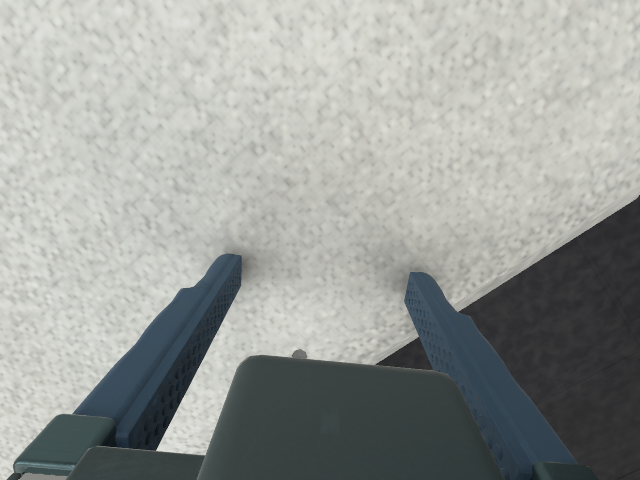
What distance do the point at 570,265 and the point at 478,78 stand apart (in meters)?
1.20

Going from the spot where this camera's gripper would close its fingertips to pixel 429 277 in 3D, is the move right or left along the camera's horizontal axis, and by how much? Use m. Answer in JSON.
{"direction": "right", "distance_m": 0.049}

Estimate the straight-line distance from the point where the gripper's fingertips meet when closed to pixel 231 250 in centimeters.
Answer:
4.8

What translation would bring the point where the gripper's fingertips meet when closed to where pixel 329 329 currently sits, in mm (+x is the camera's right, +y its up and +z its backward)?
(3, -29, -17)

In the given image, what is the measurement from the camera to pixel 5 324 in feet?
0.61

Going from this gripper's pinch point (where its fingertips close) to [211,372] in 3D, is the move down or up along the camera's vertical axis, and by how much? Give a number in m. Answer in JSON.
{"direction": "down", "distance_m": 0.057}

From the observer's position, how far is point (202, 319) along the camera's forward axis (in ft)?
0.37

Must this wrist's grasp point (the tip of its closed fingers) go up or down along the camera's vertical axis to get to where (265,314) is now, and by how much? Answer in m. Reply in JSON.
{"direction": "down", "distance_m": 0.021}

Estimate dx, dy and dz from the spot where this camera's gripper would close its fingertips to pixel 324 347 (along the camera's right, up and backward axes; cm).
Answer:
(0.0, -4.1, -2.2)

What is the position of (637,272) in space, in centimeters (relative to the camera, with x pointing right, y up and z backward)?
(101.1, -10.4, -108.7)

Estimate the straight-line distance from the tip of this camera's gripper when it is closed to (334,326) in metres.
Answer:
0.03

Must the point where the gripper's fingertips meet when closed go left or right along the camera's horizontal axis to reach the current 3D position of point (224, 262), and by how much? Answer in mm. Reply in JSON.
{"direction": "left", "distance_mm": 45}

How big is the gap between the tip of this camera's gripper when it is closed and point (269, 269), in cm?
2.9

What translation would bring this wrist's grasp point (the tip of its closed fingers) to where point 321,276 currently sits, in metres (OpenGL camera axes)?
(-0.001, 0.000, -0.007)

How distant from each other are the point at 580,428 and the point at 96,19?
178.7cm

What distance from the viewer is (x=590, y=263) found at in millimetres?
1079

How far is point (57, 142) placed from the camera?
0.15m

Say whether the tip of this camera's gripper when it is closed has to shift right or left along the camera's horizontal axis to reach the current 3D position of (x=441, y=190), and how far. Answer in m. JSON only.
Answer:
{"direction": "right", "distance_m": 0.054}

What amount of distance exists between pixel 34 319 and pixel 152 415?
0.514 ft

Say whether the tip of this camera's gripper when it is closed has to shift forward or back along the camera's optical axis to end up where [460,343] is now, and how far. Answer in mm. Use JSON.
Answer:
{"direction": "back", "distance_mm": 56}
